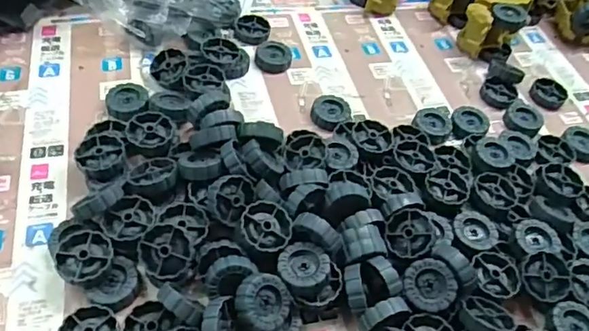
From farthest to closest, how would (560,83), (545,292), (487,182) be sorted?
(560,83), (487,182), (545,292)

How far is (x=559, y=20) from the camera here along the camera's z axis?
2.183ft

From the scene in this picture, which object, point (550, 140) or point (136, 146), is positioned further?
point (550, 140)

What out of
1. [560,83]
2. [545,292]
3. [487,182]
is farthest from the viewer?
[560,83]

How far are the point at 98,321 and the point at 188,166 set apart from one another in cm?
13.2

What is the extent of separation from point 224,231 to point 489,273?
0.209 m

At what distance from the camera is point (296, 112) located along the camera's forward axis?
538mm

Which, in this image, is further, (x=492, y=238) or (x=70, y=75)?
(x=70, y=75)

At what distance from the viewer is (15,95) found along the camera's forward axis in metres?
0.507

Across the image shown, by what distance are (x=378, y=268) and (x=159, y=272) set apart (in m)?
0.159

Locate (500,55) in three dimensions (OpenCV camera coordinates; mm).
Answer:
(241, -129, 631)

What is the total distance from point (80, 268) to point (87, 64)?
24.4cm

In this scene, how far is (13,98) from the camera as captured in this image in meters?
0.505

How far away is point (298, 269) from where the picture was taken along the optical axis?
39.2 cm

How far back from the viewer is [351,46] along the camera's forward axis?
2.023 ft

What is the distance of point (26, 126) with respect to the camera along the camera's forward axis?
1.583ft

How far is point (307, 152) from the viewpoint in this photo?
0.464m

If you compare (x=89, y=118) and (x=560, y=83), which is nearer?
(x=89, y=118)

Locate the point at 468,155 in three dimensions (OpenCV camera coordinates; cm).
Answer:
(16.7, -0.9, 51.6)

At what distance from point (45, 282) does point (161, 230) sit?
0.094 metres

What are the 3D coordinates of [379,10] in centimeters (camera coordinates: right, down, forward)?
(10.3, -18.7, 64.8)

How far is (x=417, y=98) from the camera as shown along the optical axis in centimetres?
57.5

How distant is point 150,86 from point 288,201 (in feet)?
0.675
